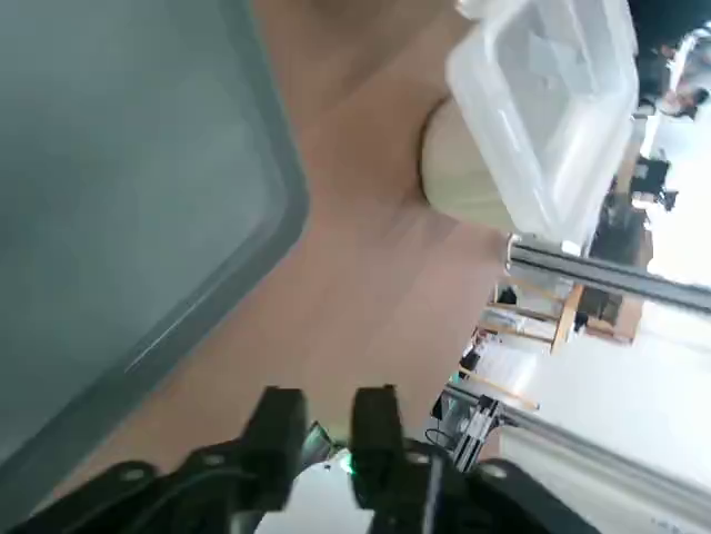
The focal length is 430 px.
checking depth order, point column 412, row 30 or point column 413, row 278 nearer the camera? Point column 412, row 30.
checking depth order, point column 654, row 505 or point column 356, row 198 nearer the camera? Point column 356, row 198.
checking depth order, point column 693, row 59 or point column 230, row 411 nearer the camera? Point column 230, row 411.
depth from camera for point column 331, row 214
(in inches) About 13.5 inches.
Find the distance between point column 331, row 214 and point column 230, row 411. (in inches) About 6.5 inches.
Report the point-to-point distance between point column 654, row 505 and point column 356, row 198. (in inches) About 159.4 inches.
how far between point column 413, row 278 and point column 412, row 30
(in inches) About 10.1 inches.
